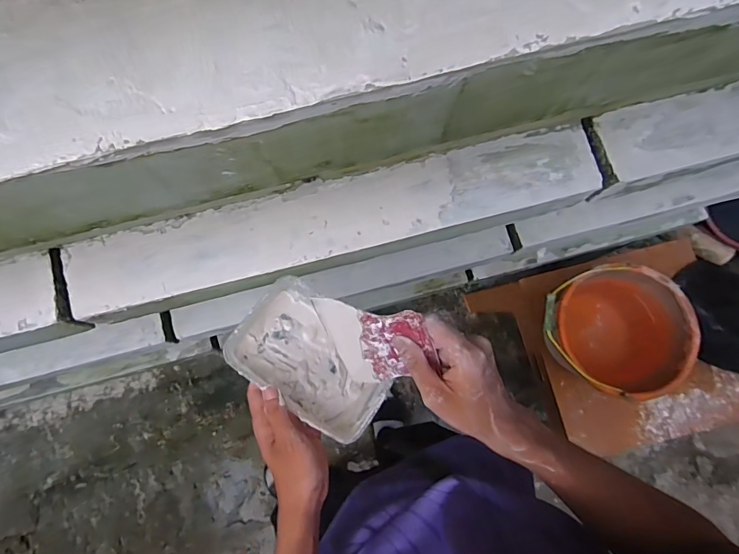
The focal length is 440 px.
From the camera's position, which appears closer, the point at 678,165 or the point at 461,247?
the point at 678,165

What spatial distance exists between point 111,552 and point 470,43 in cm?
171.5

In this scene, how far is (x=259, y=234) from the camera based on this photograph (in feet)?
1.551

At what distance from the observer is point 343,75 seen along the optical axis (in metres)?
0.200

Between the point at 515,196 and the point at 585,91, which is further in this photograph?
the point at 515,196

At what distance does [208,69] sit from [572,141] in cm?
44.5

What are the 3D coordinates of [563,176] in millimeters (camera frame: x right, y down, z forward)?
(217, -113, 500)

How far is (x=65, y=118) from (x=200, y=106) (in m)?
0.060

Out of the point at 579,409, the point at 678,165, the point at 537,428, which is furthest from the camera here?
the point at 579,409

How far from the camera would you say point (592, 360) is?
1.079m

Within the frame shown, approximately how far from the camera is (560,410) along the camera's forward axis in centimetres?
106.9

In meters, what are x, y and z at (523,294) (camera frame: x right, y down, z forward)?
(0.387, 0.043, 1.120)

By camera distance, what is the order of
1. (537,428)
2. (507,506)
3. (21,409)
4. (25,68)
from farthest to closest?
(21,409) > (507,506) > (537,428) > (25,68)

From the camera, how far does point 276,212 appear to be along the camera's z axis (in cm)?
47.7

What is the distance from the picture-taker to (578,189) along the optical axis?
0.501 m

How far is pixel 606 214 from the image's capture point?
79.4 cm

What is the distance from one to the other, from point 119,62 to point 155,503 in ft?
5.085

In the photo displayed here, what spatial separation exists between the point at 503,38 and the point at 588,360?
1.042 m

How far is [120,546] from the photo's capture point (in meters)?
1.332

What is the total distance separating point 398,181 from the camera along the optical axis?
491mm

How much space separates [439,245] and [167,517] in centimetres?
128.1

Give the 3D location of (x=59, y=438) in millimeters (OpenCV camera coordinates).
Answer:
(-1009, 524, 1378)

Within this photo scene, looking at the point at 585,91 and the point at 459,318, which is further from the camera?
the point at 459,318
